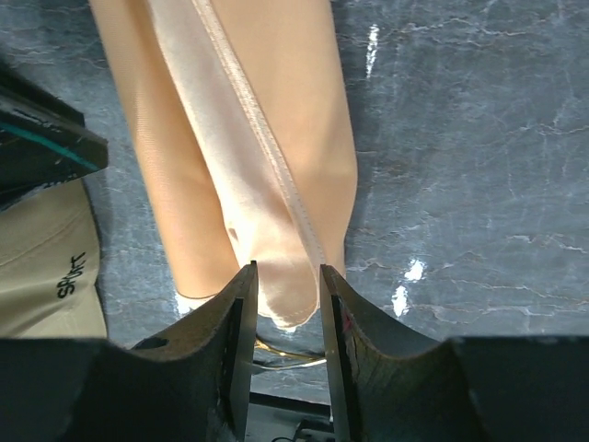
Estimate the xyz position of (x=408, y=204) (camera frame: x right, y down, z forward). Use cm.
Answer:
(6.3, -0.9, 19.8)

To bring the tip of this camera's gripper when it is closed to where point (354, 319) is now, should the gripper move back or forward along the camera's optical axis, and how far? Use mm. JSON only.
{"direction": "back", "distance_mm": 60}

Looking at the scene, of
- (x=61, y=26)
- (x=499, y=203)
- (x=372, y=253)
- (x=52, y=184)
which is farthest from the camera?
(x=372, y=253)

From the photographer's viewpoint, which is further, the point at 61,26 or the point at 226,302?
the point at 61,26

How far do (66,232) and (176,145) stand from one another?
0.277 feet

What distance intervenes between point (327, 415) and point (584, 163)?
0.306 metres

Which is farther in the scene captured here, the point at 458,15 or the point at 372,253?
the point at 372,253

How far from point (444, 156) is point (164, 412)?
0.169 m

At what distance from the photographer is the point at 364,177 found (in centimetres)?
18.9

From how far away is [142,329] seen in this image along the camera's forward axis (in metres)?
0.289

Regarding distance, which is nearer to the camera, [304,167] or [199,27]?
[199,27]

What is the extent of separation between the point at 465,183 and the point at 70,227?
21.3 centimetres

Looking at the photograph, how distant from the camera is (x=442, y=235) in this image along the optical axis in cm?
20.8

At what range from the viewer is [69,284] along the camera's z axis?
8.80 inches

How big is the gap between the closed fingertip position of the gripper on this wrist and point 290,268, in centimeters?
3.4

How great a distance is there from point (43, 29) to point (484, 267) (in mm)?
262

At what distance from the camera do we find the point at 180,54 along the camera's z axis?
141 millimetres

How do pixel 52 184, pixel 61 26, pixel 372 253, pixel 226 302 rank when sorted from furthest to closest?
pixel 372 253
pixel 61 26
pixel 52 184
pixel 226 302

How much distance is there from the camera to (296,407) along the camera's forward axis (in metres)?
0.348

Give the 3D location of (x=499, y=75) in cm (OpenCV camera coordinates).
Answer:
(8.9, -6.3, 15.4)

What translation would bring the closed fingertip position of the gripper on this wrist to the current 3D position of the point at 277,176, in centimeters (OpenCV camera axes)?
(-0.5, -4.1, 1.5)

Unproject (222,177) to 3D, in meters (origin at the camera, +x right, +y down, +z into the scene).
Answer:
(-0.033, -0.021, 0.166)

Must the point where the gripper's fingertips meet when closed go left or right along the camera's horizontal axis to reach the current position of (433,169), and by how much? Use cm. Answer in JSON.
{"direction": "right", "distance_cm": 7.4}

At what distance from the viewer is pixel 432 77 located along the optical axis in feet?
0.514

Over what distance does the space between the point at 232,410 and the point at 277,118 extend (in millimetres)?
112

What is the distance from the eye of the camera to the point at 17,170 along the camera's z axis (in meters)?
0.115

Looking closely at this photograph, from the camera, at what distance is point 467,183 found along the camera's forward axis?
187 millimetres
